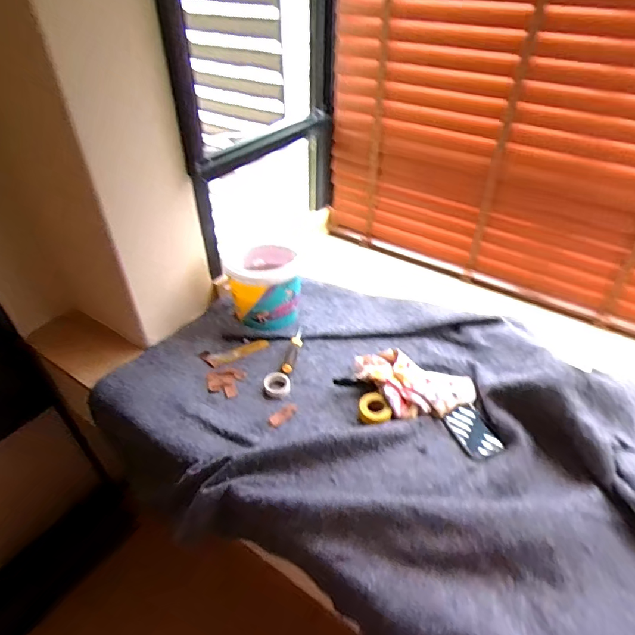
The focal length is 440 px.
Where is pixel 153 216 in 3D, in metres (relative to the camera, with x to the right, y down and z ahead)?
(-0.386, -0.237, 1.039)

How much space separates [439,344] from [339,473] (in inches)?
17.65

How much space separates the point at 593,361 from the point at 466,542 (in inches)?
28.87

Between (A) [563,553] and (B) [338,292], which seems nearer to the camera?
(A) [563,553]

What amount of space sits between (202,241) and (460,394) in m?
0.775

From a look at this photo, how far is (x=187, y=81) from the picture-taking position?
40.85 inches

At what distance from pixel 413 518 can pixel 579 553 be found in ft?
0.881

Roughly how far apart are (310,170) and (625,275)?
99.2 centimetres

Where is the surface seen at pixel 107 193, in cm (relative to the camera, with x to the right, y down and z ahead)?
(-43.7, -25.8, 92.0)

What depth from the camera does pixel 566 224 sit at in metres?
1.162

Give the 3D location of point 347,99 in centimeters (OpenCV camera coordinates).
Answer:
(9.6, -70.1, 144.5)

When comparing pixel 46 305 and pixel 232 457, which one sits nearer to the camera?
pixel 232 457

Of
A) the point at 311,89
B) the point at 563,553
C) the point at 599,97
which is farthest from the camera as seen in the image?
the point at 311,89

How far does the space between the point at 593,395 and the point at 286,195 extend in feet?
3.444

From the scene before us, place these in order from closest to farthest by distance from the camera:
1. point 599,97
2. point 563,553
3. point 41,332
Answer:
point 563,553 → point 599,97 → point 41,332

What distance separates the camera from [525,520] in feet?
2.404

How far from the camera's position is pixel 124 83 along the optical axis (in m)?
0.879

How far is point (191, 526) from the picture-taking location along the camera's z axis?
883 mm

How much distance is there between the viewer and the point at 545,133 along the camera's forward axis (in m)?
1.081

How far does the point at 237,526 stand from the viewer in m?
0.843

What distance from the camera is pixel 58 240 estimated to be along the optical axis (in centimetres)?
106.6

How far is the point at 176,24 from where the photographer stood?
955 millimetres

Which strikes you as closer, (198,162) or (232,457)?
(232,457)
